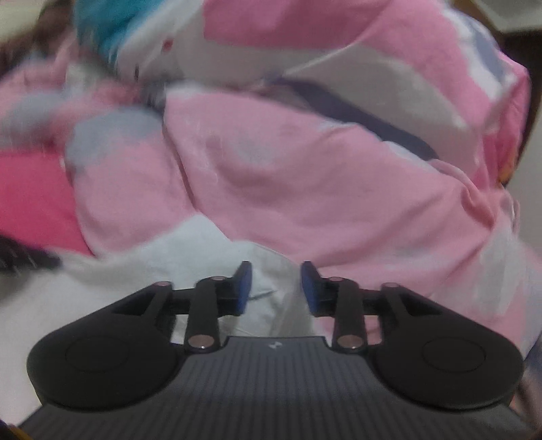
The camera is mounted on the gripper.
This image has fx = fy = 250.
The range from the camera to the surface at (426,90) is 19.9 cm.
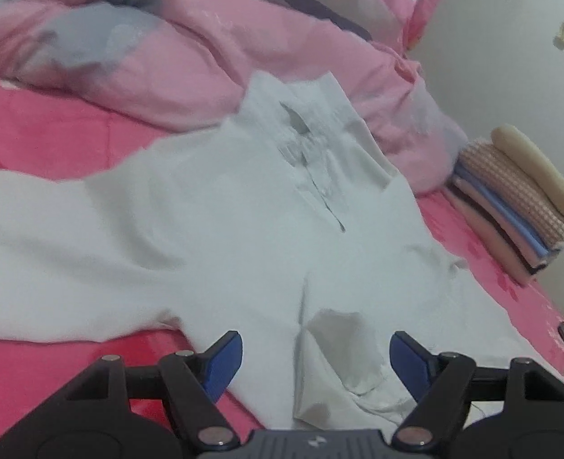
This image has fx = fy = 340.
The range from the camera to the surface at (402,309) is 31.5 cm.
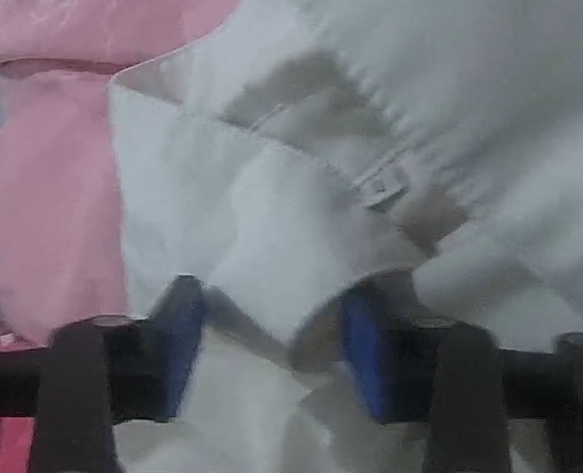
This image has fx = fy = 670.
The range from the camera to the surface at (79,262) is 25.5 cm.
